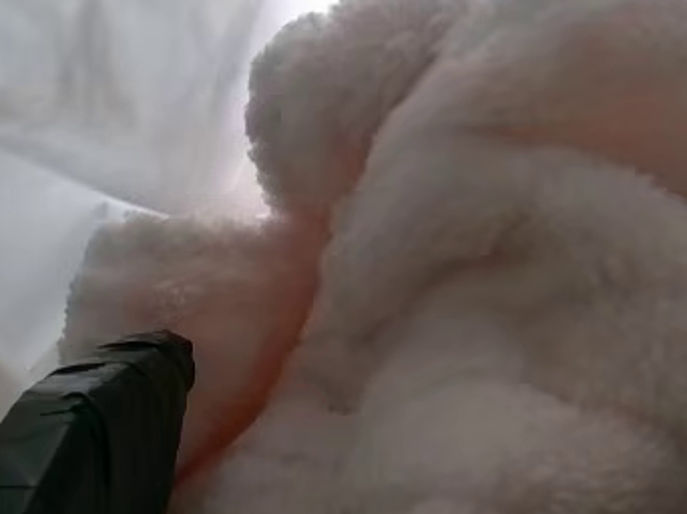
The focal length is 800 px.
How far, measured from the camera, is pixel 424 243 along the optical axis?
0.077 metres

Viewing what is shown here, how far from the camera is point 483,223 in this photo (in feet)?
0.245

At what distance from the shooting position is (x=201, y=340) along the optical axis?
10.6 centimetres

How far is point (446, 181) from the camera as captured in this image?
76 mm

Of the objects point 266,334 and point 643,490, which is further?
point 266,334

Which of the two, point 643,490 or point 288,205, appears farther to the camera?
point 288,205

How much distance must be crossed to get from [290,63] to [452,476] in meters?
0.060

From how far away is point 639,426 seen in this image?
0.065 metres

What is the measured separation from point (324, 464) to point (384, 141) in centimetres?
3.5

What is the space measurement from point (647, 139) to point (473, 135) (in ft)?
0.055

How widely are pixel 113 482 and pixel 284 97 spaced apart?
0.051 m

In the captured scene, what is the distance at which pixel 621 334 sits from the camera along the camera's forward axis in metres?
0.068

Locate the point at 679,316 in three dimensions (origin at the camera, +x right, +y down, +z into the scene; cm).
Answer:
(3.0, 0.5, 6.9)

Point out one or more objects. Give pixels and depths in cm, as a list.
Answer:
- fluffy white towel (539, 328): 7.1 cm

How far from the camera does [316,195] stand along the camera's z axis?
10.1 cm

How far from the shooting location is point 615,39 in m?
0.072

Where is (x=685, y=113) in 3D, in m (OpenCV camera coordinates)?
(0.033, -0.014, 0.074)
